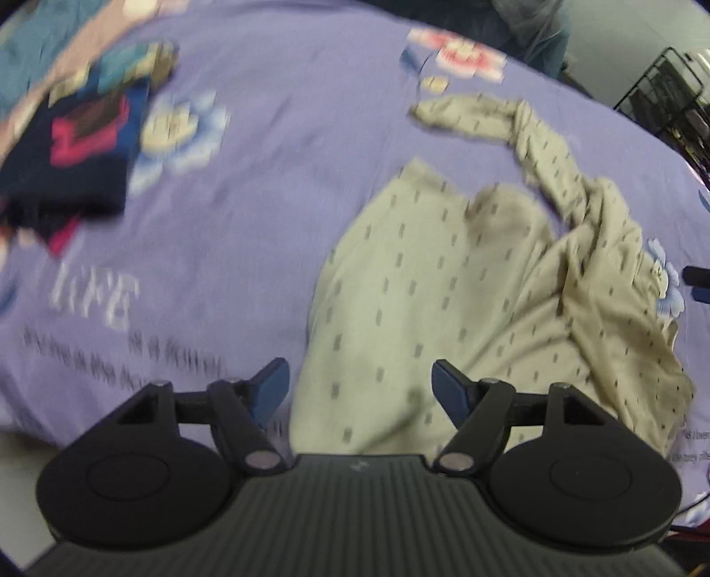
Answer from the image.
From where this photo was taken, how far away is the spot at (166, 492)?
~4.4 centimetres
Quick one: the spot at (609, 111) nearer the lens than the spot at (549, 534)? Reply YES or NO.
NO
Where along the depth axis is the spot at (397, 183), counting from the camera?
~29.8 centimetres
In terms of distance to the camera, which is greater: the spot at (309, 12) or the spot at (312, 314)?
the spot at (309, 12)
From the camera, how far is the spot at (335, 448)?
~19.5 centimetres
